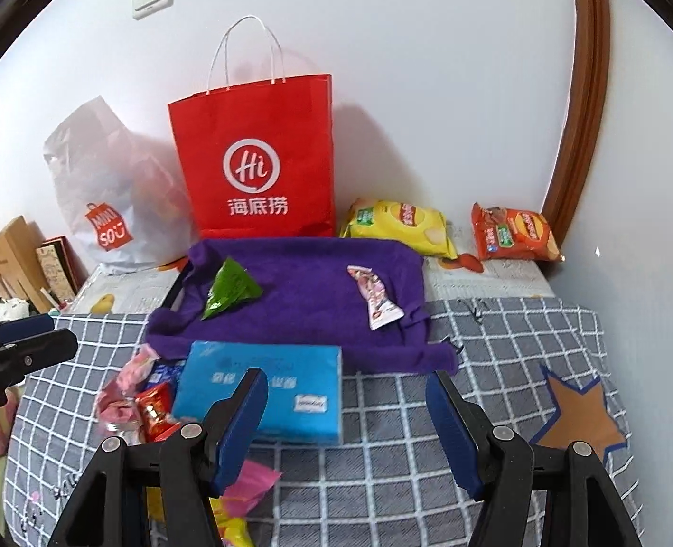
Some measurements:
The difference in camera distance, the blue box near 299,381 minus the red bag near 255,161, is -13.6 cm.
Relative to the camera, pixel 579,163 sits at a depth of 39.5 cm.
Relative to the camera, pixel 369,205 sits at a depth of 48.7 cm.
